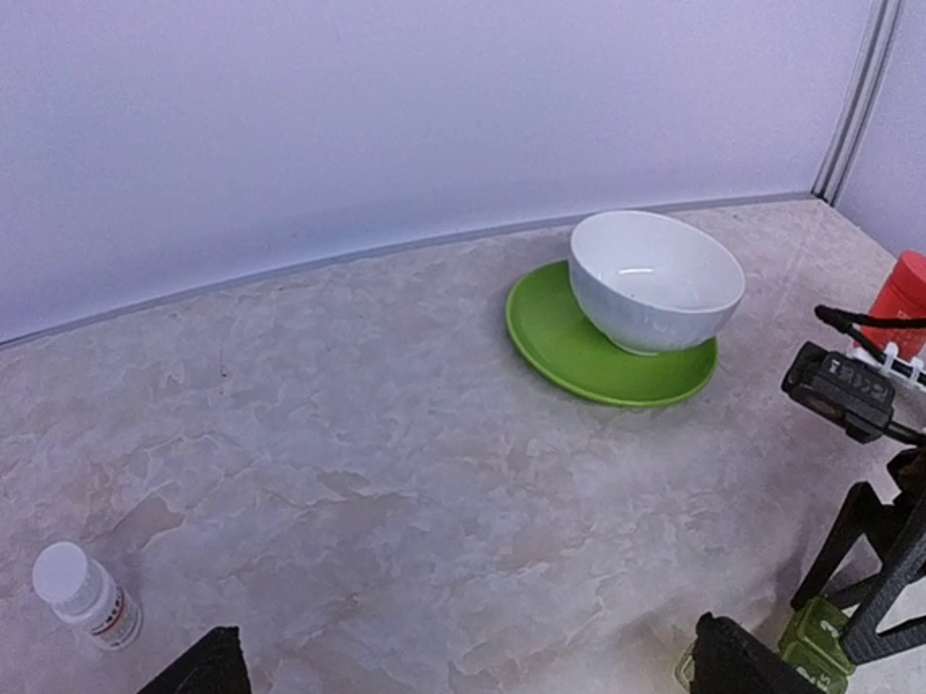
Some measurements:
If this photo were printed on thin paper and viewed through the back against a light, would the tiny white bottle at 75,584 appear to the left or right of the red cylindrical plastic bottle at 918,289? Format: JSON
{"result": "right"}

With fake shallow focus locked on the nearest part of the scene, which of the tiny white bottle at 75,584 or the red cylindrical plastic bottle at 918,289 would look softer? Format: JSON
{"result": "the red cylindrical plastic bottle"}

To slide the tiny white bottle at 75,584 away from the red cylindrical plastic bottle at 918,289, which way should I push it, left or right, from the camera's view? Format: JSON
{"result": "left"}

